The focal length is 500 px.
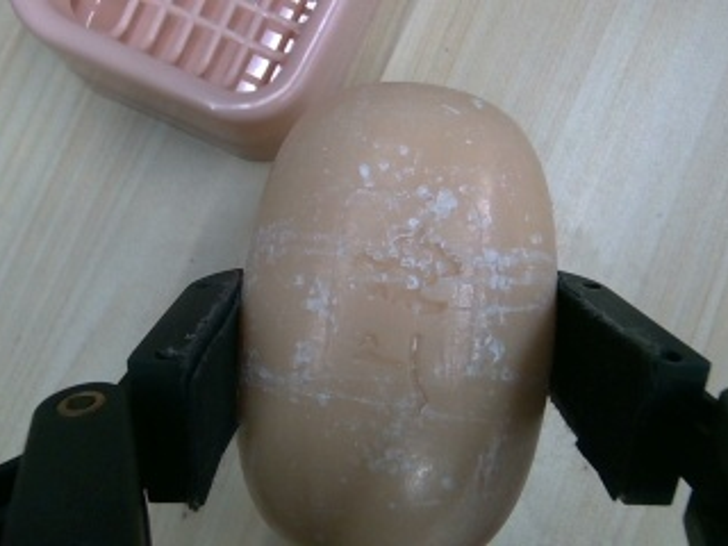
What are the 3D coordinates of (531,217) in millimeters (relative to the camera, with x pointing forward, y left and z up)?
(82, -27, 9)

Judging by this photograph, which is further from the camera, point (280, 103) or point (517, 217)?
point (280, 103)

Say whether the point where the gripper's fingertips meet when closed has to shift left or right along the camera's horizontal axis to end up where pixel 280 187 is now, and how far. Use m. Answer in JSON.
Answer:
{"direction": "left", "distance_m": 0.020}

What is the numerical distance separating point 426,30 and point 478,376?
125mm

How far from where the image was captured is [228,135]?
13.3 cm

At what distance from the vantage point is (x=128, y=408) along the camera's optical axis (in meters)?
0.063

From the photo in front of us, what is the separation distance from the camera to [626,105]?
0.525 ft

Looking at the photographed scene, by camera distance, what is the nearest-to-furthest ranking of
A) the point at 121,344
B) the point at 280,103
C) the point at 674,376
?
1. the point at 674,376
2. the point at 280,103
3. the point at 121,344

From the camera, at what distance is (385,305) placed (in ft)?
0.245

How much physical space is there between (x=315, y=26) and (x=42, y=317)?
0.120 meters

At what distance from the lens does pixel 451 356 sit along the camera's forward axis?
75 millimetres

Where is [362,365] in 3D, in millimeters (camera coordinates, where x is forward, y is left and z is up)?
(74, 0, -14)

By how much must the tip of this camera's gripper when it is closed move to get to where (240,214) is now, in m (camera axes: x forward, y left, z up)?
(0.040, 0.045, 0.026)

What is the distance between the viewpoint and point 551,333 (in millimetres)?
85

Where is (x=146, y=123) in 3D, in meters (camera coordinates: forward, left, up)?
(0.153, 0.069, 0.047)

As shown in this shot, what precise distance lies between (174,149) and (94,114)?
0.028 m

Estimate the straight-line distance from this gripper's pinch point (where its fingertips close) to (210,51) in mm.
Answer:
76

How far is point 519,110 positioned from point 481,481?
0.121 m

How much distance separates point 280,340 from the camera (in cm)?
7.7

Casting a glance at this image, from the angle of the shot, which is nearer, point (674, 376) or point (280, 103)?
point (674, 376)

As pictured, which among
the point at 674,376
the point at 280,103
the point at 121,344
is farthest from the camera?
the point at 121,344

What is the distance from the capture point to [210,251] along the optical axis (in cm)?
15.3

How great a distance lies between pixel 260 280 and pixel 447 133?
39 millimetres

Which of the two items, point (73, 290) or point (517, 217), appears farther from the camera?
point (73, 290)

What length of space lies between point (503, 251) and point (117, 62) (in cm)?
10.8

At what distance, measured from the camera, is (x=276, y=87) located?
0.121 metres

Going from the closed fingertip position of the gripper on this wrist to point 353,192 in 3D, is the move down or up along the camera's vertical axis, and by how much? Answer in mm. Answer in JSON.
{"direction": "up", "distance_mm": 20}
